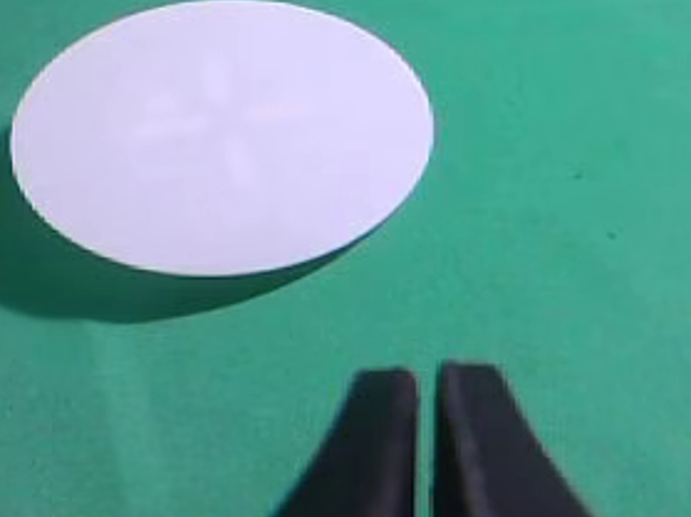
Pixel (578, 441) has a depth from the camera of 0.266 m.
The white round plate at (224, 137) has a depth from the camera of 0.342 m.
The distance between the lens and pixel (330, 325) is 0.298 m.
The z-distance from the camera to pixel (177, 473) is 0.274 m.
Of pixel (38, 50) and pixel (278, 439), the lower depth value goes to pixel (278, 439).
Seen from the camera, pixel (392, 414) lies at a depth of 0.105 m.
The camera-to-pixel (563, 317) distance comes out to 0.290 m.
